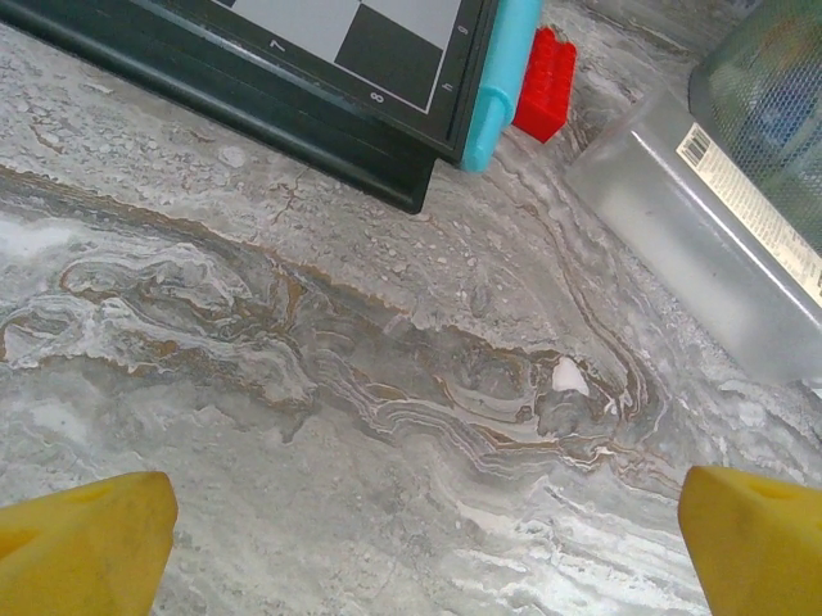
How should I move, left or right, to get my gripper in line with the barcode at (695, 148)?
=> Right.
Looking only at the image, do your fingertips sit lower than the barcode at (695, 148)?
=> Yes.
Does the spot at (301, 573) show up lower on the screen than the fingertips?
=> Yes.
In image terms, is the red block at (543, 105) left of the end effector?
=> No.
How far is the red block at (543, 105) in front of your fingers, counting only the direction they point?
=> ~22.7 cm.
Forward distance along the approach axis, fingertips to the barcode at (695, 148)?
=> ~19.3 cm.
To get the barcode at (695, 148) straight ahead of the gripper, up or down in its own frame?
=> Up.
